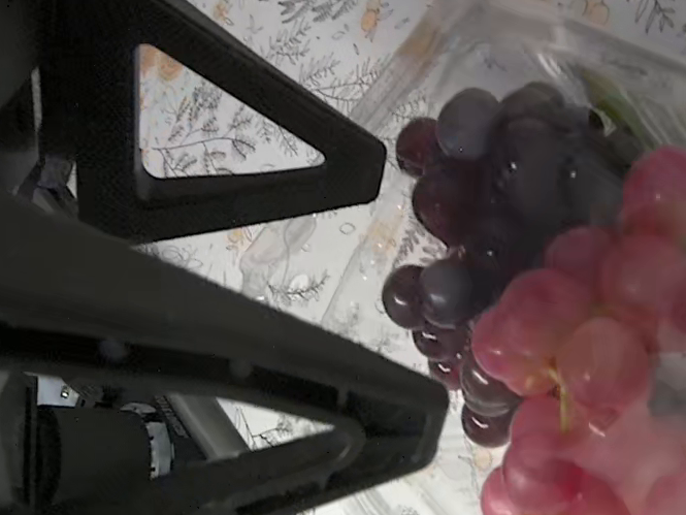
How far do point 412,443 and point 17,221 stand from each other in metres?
0.057

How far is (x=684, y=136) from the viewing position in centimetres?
22.0

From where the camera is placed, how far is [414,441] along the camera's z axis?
9.9cm

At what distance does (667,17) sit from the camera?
0.235 meters

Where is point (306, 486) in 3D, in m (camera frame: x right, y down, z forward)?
(-0.005, 0.032, 0.101)

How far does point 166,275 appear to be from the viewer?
0.080 m

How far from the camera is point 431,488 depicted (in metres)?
0.266

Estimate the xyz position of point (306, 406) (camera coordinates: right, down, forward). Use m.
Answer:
(-0.004, 0.019, 0.092)

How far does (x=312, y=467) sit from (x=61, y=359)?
36 millimetres

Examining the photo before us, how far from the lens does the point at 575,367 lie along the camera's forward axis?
0.143 m

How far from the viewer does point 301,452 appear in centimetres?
9.9

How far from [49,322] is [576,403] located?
10.9cm

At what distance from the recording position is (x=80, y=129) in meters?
0.171

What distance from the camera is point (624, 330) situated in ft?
0.461

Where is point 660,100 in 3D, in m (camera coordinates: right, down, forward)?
(0.109, -0.049, 0.229)
